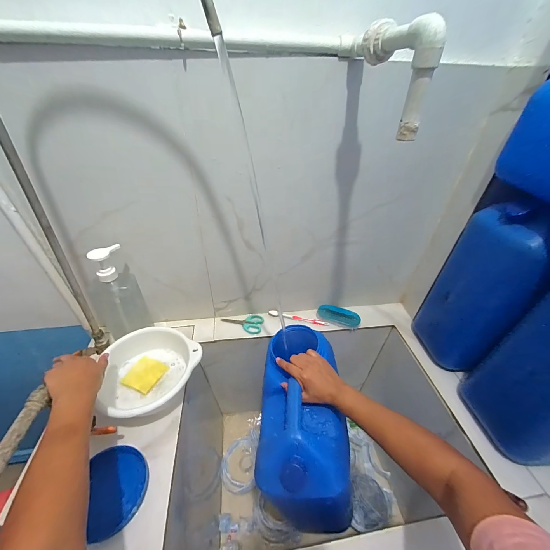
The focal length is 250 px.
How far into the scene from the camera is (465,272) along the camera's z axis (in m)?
0.553

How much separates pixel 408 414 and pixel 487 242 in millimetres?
548

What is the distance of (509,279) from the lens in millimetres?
471

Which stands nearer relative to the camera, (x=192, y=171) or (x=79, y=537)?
(x=79, y=537)

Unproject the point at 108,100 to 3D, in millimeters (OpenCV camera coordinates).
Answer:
(-279, -293, 423)

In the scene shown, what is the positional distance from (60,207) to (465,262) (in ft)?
2.800

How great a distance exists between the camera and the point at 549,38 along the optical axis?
0.410m

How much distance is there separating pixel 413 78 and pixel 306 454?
54.7 centimetres

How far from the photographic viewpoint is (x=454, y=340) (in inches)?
23.51

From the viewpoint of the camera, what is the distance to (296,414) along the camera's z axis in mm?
466

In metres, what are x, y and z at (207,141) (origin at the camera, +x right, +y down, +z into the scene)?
(-0.127, -0.253, 0.480)

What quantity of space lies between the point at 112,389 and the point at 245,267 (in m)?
0.405

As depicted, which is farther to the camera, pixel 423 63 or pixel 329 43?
pixel 329 43

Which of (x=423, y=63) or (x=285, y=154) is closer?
(x=423, y=63)

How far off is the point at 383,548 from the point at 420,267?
609 millimetres

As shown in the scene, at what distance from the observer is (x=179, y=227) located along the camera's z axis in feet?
1.909

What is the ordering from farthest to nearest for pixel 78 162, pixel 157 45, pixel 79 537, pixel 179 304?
pixel 179 304, pixel 78 162, pixel 157 45, pixel 79 537

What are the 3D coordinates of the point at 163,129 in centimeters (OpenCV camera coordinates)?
(-20.2, -26.4, 45.8)

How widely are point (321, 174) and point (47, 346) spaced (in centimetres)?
89.7

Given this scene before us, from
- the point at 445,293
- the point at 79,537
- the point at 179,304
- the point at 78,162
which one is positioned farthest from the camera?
the point at 179,304

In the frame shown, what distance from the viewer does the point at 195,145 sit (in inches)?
18.91

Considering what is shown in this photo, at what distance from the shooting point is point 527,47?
0.440 m

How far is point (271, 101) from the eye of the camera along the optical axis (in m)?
0.450
